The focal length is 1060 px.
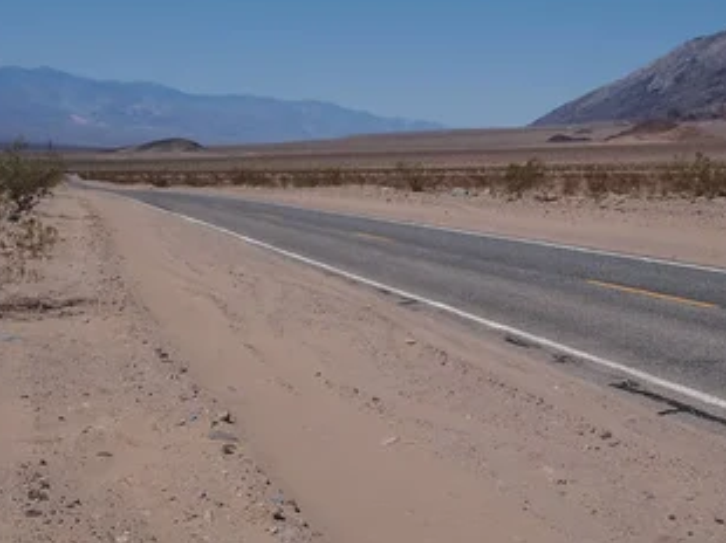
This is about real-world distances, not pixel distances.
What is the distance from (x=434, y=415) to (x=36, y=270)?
29.5 feet

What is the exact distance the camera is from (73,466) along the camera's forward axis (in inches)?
227

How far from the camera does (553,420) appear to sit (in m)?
7.23

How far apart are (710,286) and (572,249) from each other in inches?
195

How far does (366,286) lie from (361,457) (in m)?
7.57

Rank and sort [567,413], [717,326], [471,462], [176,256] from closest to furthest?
[471,462] → [567,413] → [717,326] → [176,256]

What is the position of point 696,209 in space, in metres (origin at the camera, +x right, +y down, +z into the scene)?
(7.79, -1.49, 25.82)

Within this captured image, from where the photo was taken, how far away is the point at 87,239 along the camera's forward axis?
19.8m

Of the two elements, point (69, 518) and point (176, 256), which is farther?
point (176, 256)

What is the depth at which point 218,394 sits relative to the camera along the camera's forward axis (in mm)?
7704

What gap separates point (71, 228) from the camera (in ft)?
75.6

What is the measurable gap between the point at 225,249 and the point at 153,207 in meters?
15.2

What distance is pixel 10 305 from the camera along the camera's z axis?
11.6 meters

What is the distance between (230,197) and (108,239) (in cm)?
2167

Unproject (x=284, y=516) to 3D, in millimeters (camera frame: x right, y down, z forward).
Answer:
(-384, 1178, 5181)

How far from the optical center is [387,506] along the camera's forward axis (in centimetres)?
551

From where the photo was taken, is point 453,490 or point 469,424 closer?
point 453,490

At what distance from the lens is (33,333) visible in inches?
384

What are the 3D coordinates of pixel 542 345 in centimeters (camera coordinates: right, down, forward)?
(161, 66, 989)

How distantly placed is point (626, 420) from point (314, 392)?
219 centimetres

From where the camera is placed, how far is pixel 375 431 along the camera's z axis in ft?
22.5

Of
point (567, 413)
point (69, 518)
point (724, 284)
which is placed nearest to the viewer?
point (69, 518)

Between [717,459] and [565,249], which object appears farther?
[565,249]
